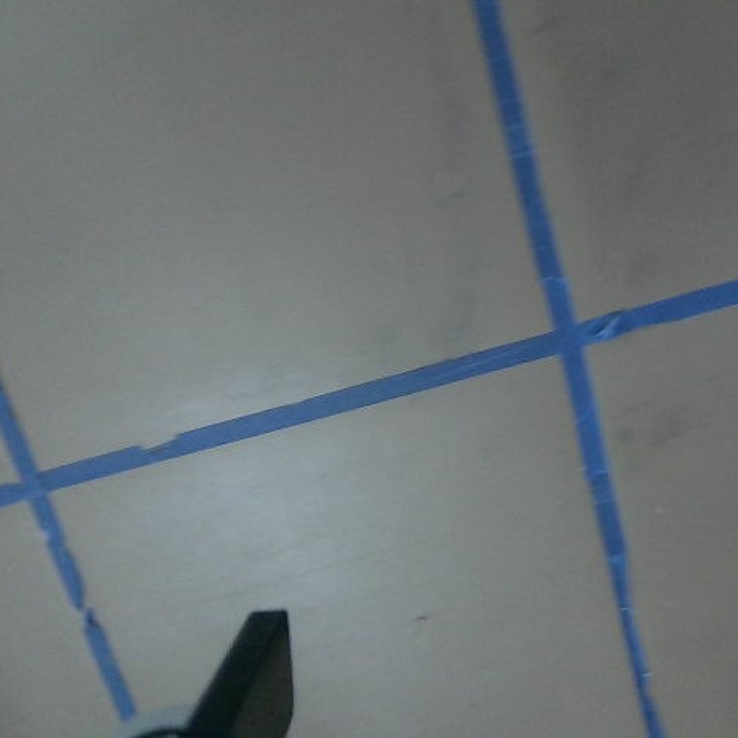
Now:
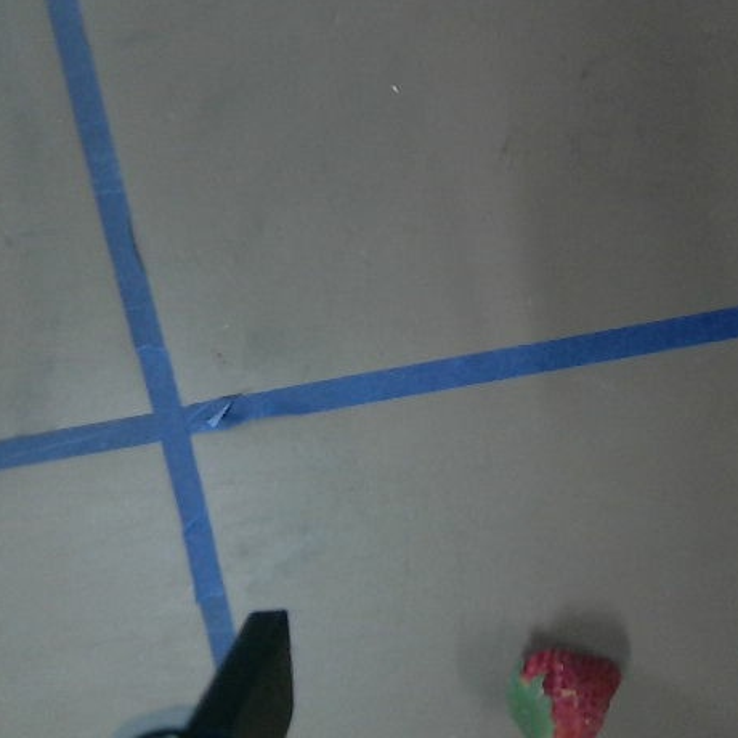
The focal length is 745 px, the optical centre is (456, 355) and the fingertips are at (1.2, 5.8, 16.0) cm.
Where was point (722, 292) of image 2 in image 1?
out of view
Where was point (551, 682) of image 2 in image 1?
out of view
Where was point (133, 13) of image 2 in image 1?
[543, 6]
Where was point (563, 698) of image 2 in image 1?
out of view
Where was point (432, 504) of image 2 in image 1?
out of view
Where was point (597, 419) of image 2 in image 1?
out of view
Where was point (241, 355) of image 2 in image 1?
[625, 278]
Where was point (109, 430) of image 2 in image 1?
[518, 349]
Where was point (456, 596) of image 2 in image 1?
out of view
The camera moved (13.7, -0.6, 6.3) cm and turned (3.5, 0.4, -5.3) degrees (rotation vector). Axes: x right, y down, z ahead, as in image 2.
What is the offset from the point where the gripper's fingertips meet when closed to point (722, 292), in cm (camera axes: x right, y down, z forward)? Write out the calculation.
Same point in image 1: out of view, so can't triangulate
Depth by eye ≈ 23.0 cm
Right of the camera = (x - centre x) · depth / focal length = (722 - 456) · 23.0 / 745 = 8.2 cm
Down from the camera = (y - centre y) · depth / focal length = (292 - 355) · 23.0 / 745 = -1.9 cm
Offset = (right, down, depth) - fingertips = (8.2, -1.9, 23.0) - (1.2, 5.8, 16.0) = (7.0, -7.7, 7.0) cm
If I closed now, would that point be between the fingertips? no
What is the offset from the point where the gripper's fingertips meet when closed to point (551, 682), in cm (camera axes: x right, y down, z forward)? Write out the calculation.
Same point in image 1: out of view, so can't triangulate
Depth by eye ≈ 22.8 cm
Right of the camera = (x - centre x) · depth / focal length = (551 - 456) · 22.8 / 745 = 2.9 cm
Down from the camera = (y - centre y) · depth / focal length = (682 - 355) · 22.8 / 745 = 10.0 cm
Offset = (right, down, depth) - fingertips = (2.9, 10.0, 22.8) - (1.2, 5.8, 16.0) = (1.7, 4.2, 6.8) cm
If I closed now, would that point be between the fingertips? no
